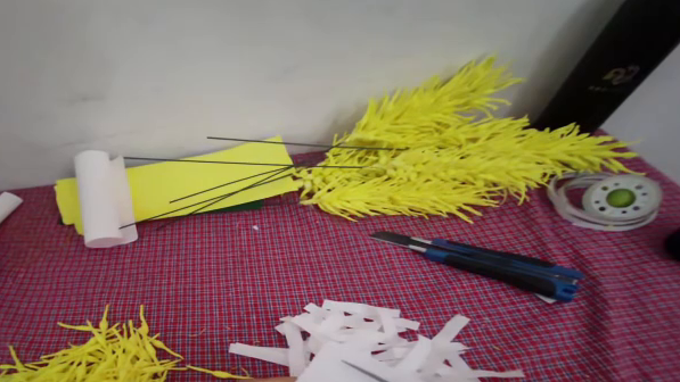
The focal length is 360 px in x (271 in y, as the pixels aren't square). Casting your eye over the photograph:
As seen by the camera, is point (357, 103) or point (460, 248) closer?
point (460, 248)

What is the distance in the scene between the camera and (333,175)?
0.444 metres

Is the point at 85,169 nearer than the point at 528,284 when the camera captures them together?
No

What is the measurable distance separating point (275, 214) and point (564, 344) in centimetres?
30.6

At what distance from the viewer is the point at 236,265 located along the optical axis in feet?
1.141

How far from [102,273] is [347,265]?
25.8 centimetres

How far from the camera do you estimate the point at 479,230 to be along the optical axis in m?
0.409

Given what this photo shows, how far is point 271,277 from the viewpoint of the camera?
33.7 centimetres

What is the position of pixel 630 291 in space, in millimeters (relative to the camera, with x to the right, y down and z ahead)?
(246, 119, 352)

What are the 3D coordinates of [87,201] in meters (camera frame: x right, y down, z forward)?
(-0.280, 0.008, 0.372)

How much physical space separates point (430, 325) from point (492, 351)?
0.051 m

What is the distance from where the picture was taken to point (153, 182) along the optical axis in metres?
0.408

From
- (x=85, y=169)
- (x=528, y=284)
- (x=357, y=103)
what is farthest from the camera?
(x=357, y=103)

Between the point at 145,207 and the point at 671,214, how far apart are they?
53.9 centimetres

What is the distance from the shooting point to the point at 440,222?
1.368ft

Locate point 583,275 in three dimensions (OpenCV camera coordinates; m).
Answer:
(0.211, 0.102, 0.357)

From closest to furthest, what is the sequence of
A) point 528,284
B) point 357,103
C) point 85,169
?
point 528,284 → point 85,169 → point 357,103

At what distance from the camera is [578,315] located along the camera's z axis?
1.066ft

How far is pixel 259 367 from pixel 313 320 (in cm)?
7.1

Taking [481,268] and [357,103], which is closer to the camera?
[481,268]

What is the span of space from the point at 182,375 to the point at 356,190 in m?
0.294

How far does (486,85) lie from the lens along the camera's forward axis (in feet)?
1.509

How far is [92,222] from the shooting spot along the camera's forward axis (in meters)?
0.353
